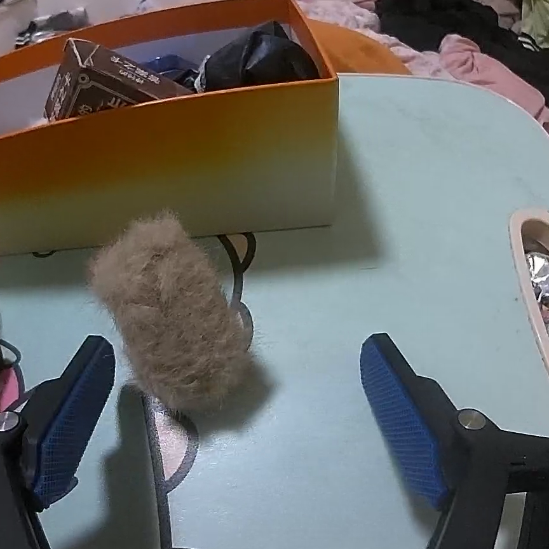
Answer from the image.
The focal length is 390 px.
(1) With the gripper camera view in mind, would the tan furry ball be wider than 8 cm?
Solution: no
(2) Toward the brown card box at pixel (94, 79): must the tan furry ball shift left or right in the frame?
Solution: left
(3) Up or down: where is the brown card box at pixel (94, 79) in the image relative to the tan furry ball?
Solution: up
